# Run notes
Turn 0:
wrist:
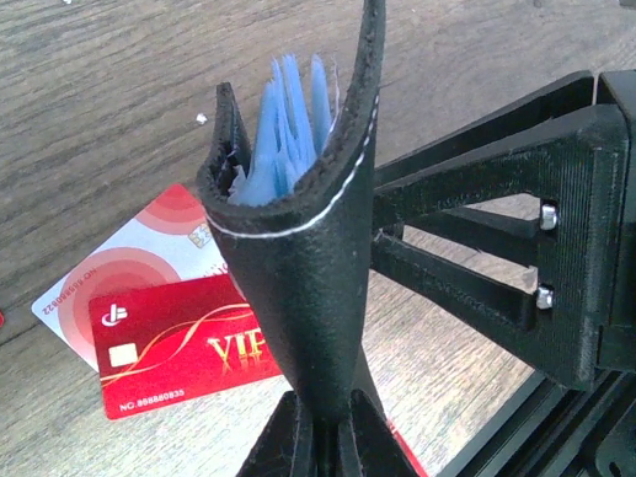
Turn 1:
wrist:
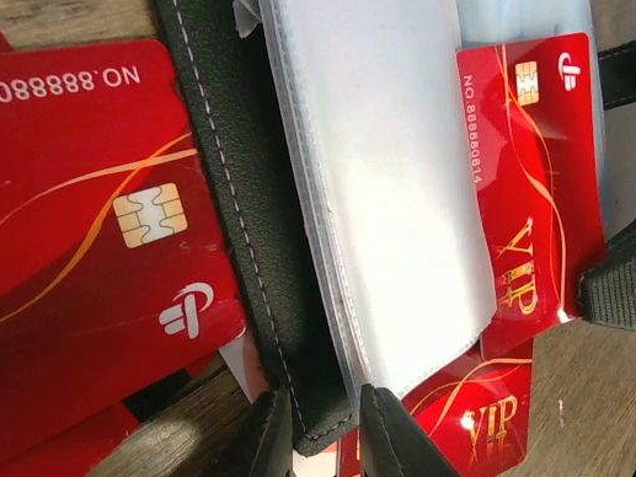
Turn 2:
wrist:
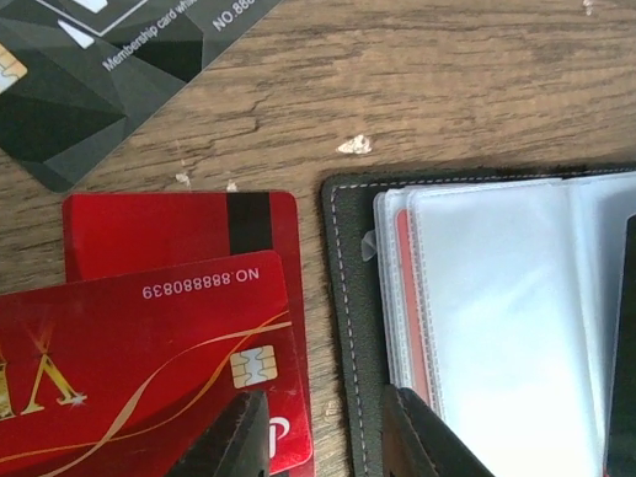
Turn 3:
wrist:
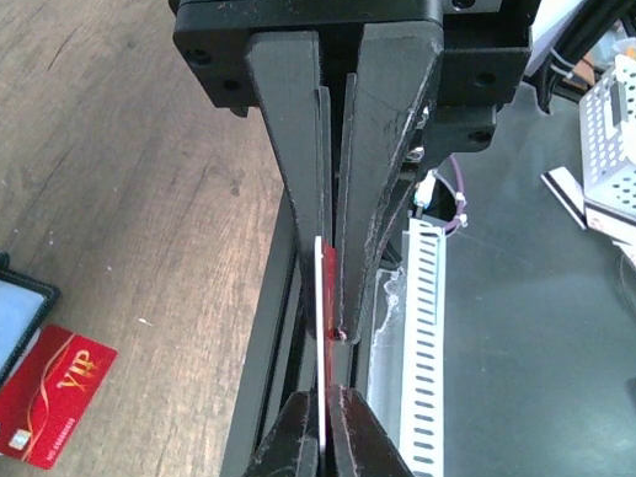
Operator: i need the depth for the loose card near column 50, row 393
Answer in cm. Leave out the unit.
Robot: 32.6
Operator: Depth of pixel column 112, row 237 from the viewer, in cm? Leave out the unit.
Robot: 39.9
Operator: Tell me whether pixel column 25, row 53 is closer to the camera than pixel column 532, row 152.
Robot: yep
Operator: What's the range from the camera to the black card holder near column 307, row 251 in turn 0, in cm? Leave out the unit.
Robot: 5.4
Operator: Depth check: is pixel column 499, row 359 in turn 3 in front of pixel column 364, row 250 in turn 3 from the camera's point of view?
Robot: nope
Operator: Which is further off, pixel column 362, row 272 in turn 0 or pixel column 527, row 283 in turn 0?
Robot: pixel column 527, row 283 in turn 0
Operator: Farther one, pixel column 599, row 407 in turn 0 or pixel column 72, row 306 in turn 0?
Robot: pixel column 599, row 407 in turn 0
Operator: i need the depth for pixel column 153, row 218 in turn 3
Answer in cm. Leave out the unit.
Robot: 42.0
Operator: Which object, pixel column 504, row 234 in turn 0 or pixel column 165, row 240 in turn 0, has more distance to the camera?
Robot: pixel column 165, row 240 in turn 0
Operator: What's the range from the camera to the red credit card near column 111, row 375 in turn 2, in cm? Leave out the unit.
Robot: 10.4
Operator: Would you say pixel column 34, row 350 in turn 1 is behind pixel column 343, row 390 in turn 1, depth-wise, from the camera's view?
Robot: nope
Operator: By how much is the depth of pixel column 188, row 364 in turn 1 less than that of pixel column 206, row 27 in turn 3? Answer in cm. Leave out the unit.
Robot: 4.2
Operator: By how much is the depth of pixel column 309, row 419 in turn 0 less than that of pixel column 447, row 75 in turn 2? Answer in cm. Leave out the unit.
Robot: 6.9
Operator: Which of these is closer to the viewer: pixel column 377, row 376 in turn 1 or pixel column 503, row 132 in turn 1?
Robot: pixel column 377, row 376 in turn 1
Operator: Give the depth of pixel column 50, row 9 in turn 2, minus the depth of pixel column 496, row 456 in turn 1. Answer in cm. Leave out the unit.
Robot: -4.5
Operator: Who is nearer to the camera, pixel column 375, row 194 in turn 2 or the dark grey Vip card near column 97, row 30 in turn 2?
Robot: dark grey Vip card near column 97, row 30 in turn 2
